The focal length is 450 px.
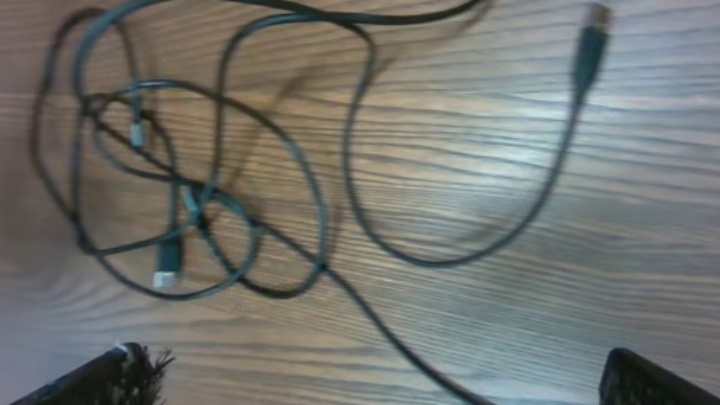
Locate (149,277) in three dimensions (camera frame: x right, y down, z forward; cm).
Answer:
(-17.1, 6.1, 37.6)

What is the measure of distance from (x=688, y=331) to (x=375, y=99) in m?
0.21

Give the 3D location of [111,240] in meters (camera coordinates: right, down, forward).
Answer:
(-0.209, 0.032, 0.391)

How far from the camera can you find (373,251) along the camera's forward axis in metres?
0.29

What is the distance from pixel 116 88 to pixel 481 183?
30.4cm

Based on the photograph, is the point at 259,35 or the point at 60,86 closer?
the point at 259,35

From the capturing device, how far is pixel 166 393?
378 millimetres

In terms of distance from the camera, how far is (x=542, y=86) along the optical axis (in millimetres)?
237

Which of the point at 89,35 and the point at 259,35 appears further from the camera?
the point at 89,35

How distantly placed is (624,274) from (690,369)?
5.6 cm

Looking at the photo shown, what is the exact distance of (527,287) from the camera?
249 millimetres

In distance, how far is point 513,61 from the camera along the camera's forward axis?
9.56 inches

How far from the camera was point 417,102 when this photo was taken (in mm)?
268

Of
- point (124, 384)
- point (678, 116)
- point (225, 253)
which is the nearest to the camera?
point (124, 384)

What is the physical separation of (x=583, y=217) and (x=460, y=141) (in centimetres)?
7.9

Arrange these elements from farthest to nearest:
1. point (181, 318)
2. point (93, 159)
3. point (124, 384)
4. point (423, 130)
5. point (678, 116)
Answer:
1. point (93, 159)
2. point (181, 318)
3. point (423, 130)
4. point (678, 116)
5. point (124, 384)

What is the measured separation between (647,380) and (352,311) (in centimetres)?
23.2

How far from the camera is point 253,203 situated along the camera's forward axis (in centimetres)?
32.5

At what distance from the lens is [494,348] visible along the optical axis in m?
0.26

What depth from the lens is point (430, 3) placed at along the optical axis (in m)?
0.26

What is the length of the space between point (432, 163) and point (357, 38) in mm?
92

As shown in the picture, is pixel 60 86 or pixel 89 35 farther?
pixel 60 86

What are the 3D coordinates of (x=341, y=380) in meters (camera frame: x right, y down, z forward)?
(-0.012, 0.121, 0.306)
